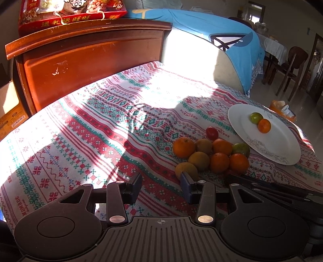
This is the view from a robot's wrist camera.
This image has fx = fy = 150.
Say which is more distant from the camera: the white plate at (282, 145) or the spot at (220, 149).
the white plate at (282, 145)
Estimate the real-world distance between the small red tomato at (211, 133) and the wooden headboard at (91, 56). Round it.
about 30 centimeters
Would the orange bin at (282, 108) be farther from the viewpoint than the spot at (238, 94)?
yes
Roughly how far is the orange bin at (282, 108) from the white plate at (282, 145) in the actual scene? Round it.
about 59 centimeters
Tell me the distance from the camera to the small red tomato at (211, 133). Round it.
about 24 centimeters
